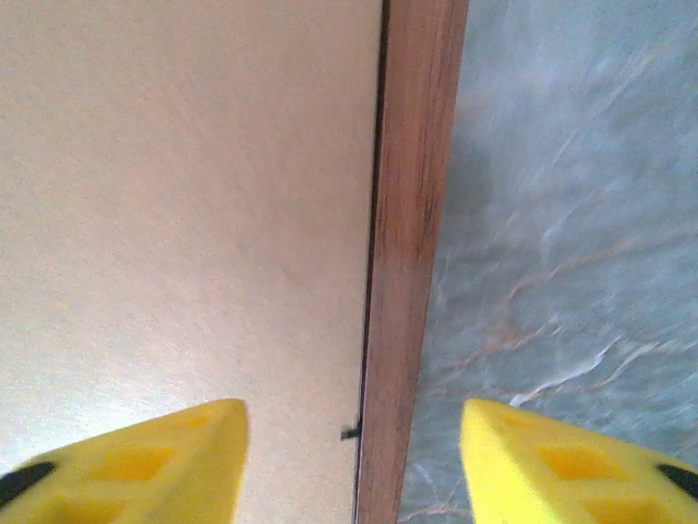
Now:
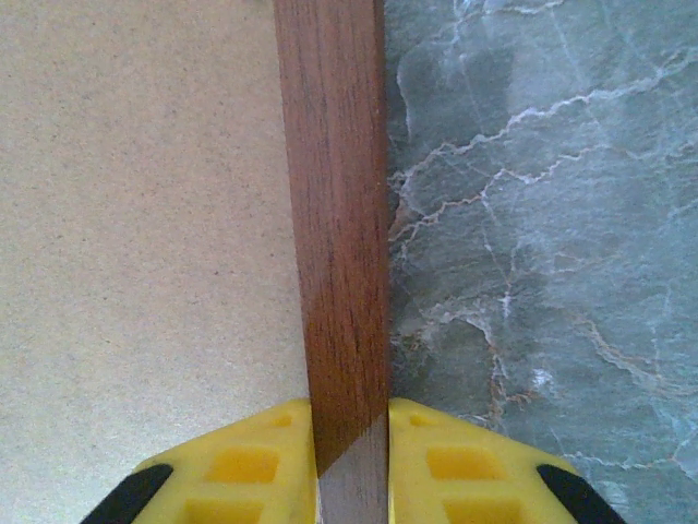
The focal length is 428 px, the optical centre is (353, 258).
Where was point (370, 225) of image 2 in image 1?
moved
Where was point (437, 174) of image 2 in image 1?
moved
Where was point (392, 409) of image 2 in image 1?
on the gripper
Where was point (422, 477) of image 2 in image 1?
on the gripper
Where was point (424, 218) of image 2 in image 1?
moved
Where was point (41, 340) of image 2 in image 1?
out of view
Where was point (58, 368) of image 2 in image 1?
out of view
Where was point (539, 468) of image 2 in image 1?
on the gripper
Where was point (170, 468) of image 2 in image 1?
on the gripper
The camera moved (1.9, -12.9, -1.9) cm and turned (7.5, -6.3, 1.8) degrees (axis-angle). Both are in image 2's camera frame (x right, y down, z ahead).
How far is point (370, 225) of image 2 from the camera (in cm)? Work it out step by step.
Same point in image 1: it moved, so can't triangulate
Depth by eye ≈ 7.4 cm
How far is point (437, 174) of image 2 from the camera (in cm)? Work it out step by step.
Same point in image 1: it moved, so can't triangulate
Depth by eye ≈ 8.2 cm
